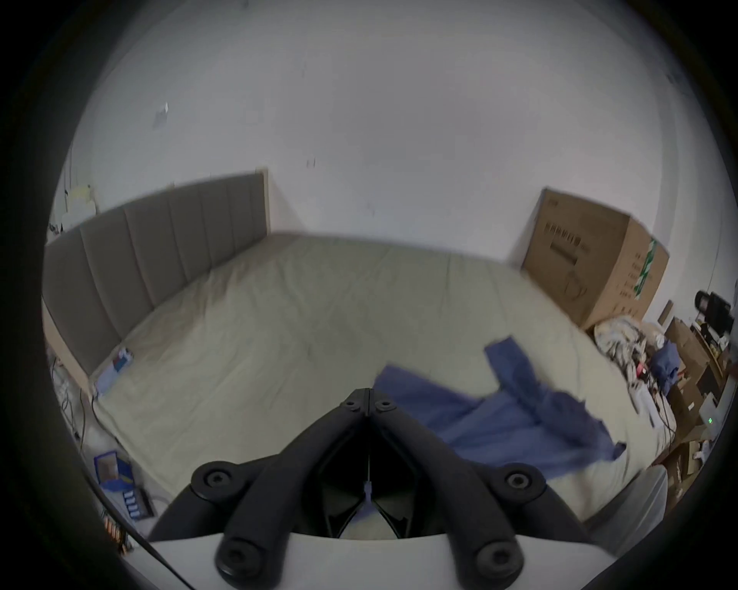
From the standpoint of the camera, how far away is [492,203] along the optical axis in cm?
95.5

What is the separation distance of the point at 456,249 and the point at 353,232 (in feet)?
1.860

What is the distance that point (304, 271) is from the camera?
744 millimetres

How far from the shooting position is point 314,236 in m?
1.101

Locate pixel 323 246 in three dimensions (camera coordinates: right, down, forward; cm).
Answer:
(-21.3, -23.2, 98.4)

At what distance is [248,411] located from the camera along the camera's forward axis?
0.975 ft

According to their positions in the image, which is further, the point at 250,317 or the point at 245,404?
the point at 250,317

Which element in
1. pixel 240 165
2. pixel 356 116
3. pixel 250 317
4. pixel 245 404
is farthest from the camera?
pixel 240 165

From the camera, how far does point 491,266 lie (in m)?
0.990

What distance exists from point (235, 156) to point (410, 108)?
0.991 meters

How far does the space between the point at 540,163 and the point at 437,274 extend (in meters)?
0.898

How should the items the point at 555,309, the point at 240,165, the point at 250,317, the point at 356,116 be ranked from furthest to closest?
the point at 240,165 → the point at 356,116 → the point at 555,309 → the point at 250,317

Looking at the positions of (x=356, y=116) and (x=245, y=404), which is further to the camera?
(x=356, y=116)

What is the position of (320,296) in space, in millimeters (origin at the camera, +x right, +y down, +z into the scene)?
(-140, 3, 612)

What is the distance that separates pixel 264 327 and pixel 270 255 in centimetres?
47.2

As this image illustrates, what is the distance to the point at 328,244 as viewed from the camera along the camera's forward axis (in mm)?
1011

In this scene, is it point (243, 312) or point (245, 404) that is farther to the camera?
point (243, 312)

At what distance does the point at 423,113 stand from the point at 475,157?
33.3 centimetres

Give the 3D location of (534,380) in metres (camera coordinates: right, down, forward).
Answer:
(0.372, 0.190, 0.375)

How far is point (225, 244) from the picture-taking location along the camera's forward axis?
0.779m

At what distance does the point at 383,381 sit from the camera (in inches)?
15.20

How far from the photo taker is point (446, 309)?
0.616 metres

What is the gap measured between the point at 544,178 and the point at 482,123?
450 millimetres
